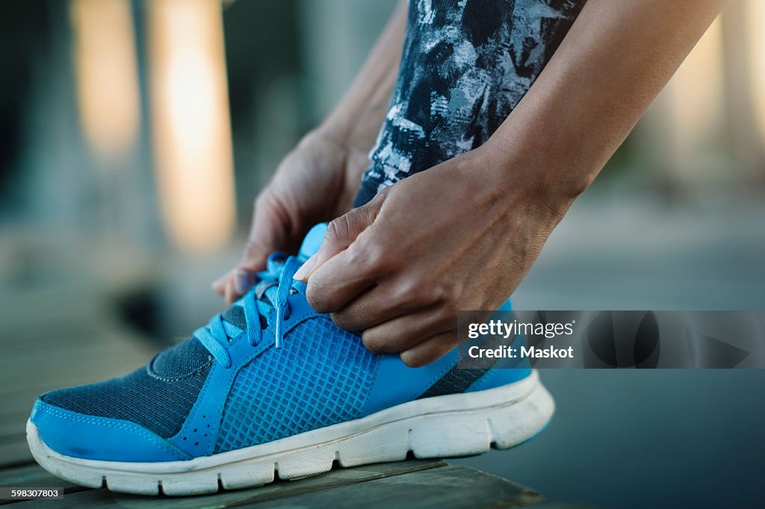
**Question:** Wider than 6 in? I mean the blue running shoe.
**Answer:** No.

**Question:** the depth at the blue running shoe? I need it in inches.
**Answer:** 22.0

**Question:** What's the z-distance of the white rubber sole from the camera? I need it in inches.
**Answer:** 22.1

